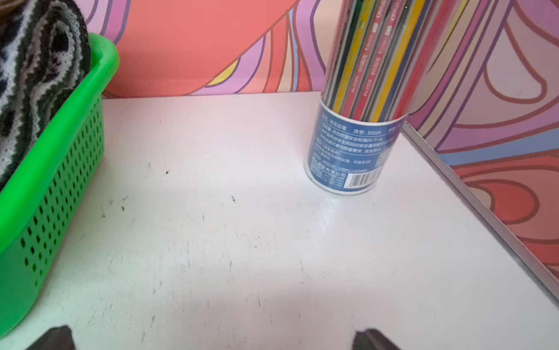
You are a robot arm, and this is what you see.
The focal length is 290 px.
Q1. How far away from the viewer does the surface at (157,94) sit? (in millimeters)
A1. 397 mm

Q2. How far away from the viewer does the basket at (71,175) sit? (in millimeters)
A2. 181 mm

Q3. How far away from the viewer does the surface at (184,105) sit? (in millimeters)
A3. 348 mm

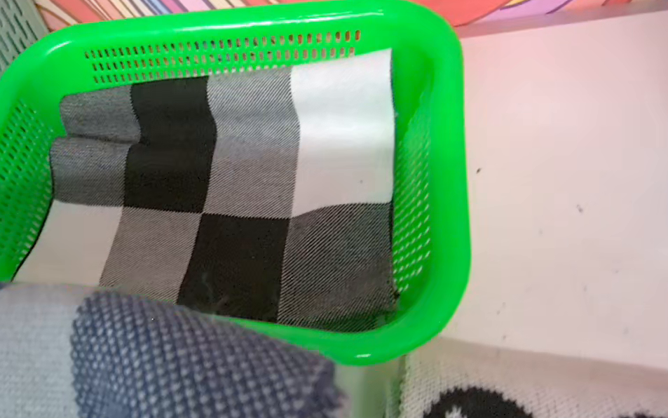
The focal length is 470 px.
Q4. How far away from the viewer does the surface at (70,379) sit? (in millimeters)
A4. 86 mm

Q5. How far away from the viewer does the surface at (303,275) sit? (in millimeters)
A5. 373 mm

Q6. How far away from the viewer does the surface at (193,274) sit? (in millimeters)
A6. 372 mm

